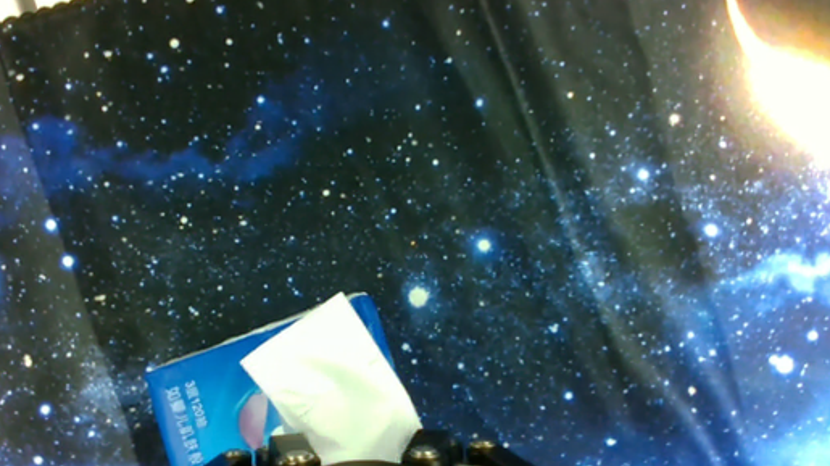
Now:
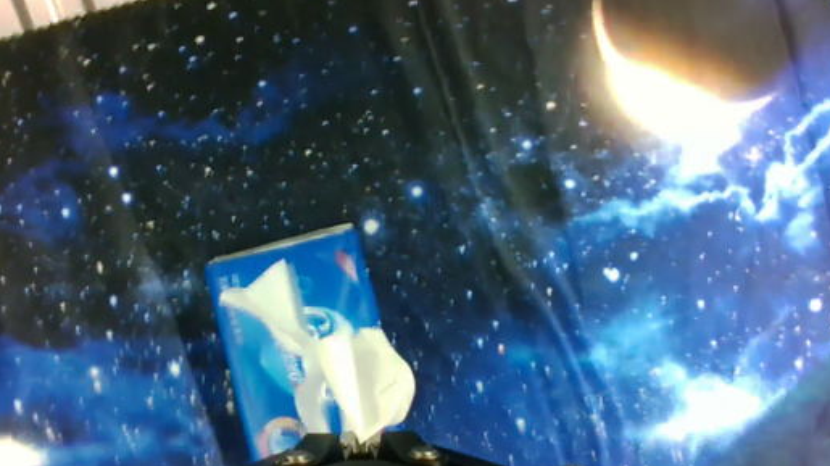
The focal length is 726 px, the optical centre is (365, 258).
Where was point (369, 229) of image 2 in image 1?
[416, 301]
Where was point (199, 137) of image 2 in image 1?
[172, 176]
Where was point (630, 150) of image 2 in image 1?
[795, 182]
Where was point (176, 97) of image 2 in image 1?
[141, 121]
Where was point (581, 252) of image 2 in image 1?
[734, 331]
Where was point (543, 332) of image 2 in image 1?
[686, 455]
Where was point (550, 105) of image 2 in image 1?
[673, 119]
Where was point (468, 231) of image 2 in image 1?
[562, 302]
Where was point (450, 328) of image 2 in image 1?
[541, 448]
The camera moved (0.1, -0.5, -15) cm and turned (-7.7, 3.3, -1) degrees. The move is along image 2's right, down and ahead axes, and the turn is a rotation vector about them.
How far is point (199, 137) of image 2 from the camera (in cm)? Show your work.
Match in image 1: (172, 176)
Lens distortion: small
Without the rotation = (172, 176) rotated by (7.7, -3.3, 1) degrees = (123, 69)
Disparity in x = 123 - 199 = -76 px
Pixels from centre = 123 - 365 = -242 px
Depth = (focal length * move right - pixels from centre * move ahead) / disparity = (726 * 0.1 - (-242) * (-15)) / (-76) = (72.6 - 3630) / (-76) = -3557.4 / (-76) = 46.8 cm
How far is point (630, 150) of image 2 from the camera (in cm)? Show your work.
Match in image 1: (795, 182)
Lens distortion: small
Without the rotation = (795, 182) rotated by (7.7, -3.3, 1) degrees = (751, 93)
Disparity in x = 751 - 630 = 121 px
Pixels from centre = 751 - 365 = 386 px
Depth = (focal length * move right - pixels from centre * move ahead) / disparity = (726 * 0.1 - 386 * (-15)) / 121 = (72.6 - (-5790)) / 121 = 5862.6 / 121 = 48.5 cm
